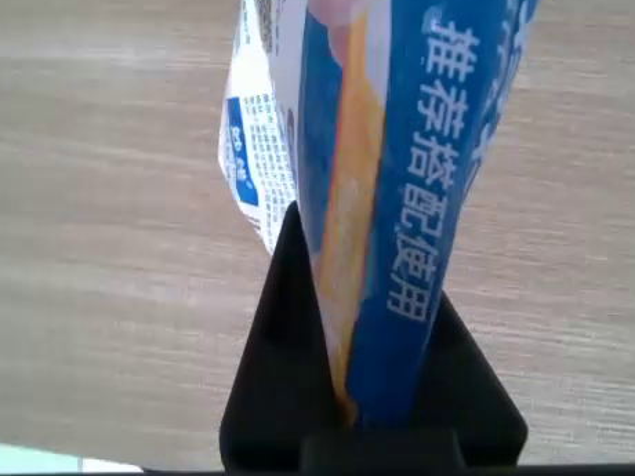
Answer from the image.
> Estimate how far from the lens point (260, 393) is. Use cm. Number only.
7.2
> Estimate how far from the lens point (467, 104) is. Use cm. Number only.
4.9
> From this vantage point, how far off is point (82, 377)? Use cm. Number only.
28.4
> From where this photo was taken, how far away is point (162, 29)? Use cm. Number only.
24.4
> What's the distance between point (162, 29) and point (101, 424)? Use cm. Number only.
24.8
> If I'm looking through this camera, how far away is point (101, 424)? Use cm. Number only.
28.9
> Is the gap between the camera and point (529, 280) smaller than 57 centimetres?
Yes.
